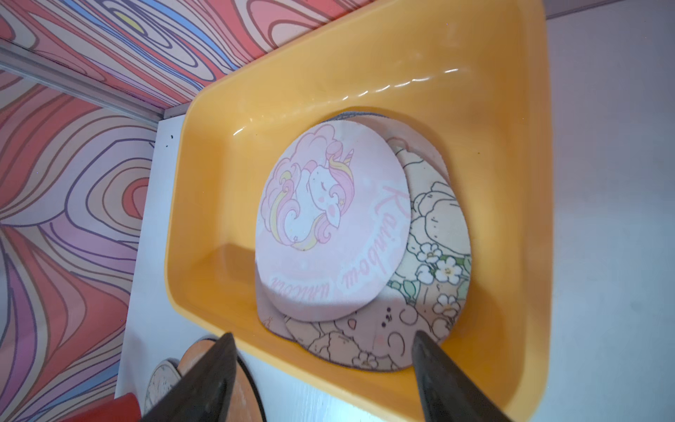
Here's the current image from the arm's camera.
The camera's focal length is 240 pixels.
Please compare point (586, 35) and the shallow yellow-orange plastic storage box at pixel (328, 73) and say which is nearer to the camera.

For point (586, 35) versus the shallow yellow-orange plastic storage box at pixel (328, 73), closer to the camera is point (586, 35).

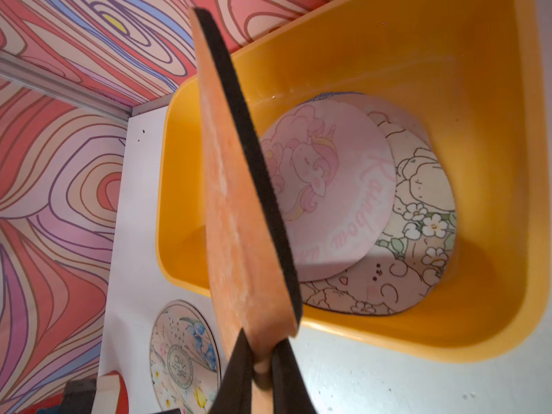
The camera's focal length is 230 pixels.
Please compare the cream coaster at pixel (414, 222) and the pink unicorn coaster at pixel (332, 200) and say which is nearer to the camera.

For the cream coaster at pixel (414, 222) versus the pink unicorn coaster at pixel (332, 200), closer to the camera is the cream coaster.

